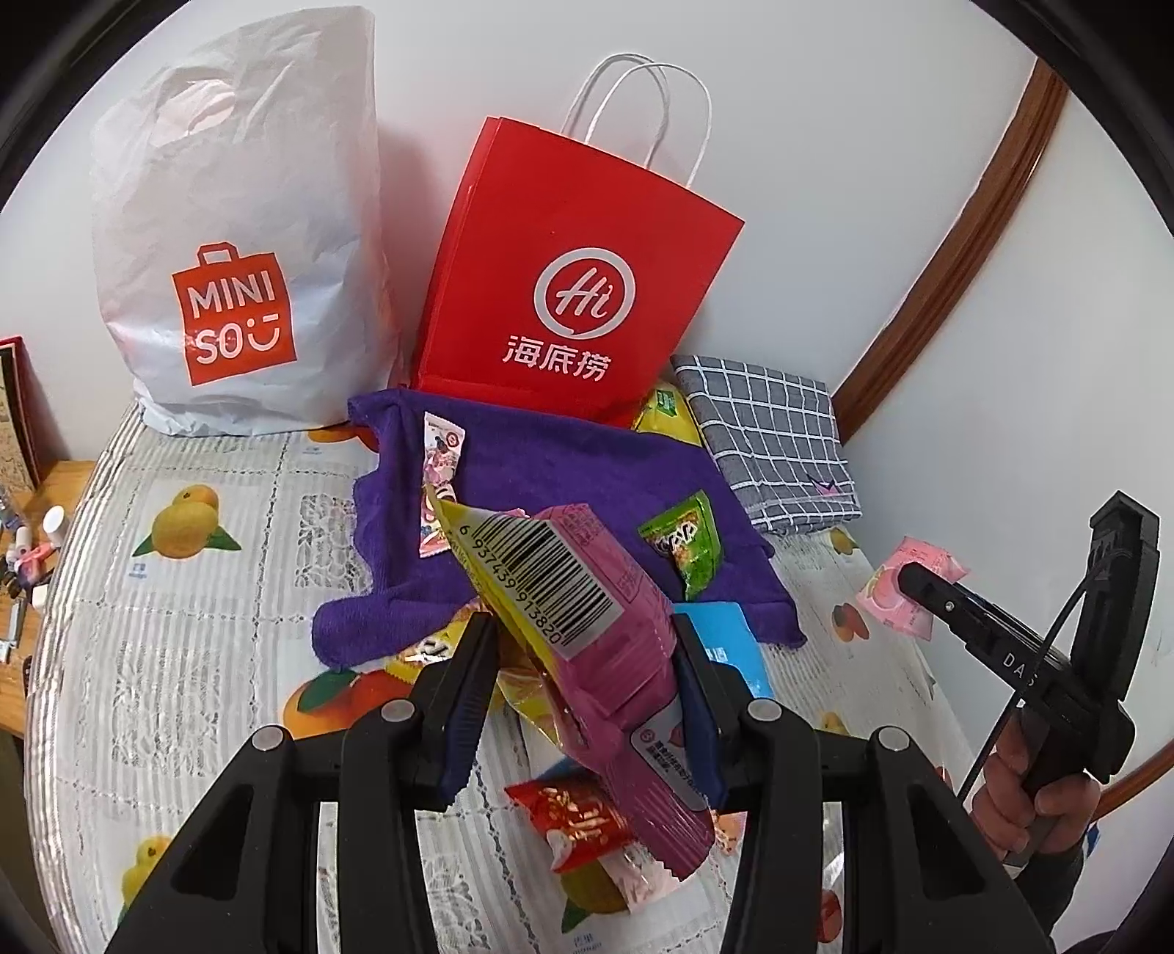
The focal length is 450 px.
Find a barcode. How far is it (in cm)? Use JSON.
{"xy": [532, 561], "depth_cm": 10.0}
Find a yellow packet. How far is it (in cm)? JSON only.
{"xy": [666, 415], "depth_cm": 48.2}
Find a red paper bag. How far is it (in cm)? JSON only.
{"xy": [577, 263], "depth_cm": 30.9}
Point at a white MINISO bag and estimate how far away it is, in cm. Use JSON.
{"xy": [242, 266], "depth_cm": 19.2}
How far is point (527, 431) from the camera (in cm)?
40.3
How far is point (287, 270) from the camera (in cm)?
21.0
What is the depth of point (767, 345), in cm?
57.1
